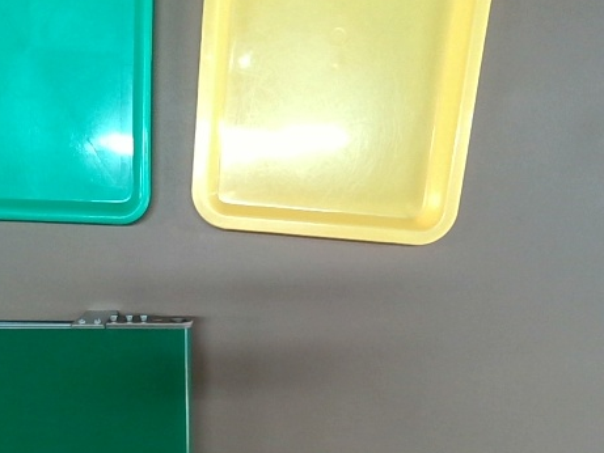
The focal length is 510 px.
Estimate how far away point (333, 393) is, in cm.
56.2
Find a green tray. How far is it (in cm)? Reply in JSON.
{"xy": [21, 72], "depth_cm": 50.9}
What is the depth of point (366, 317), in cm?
54.7
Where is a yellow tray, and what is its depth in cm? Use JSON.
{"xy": [338, 87], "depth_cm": 50.8}
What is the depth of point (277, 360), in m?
0.556
